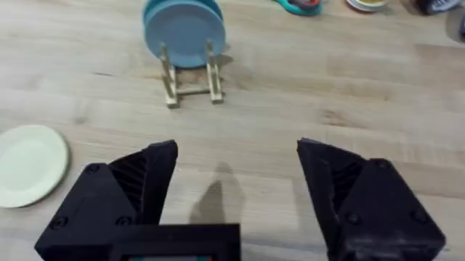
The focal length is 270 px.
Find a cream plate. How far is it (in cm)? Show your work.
Position in the image: (29, 166)
Endpoints: (35, 125), (35, 202)
Span in pixels = 202 - 125 = 77 px
Real span: about 11.2 cm
Distance = focal length * real span / span in pixels = 270 * 11.2 / 77 = 39.3 cm
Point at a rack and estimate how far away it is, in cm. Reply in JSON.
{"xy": [190, 82], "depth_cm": 42.6}
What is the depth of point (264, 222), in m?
0.351
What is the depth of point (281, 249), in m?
0.339
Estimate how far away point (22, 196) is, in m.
0.350
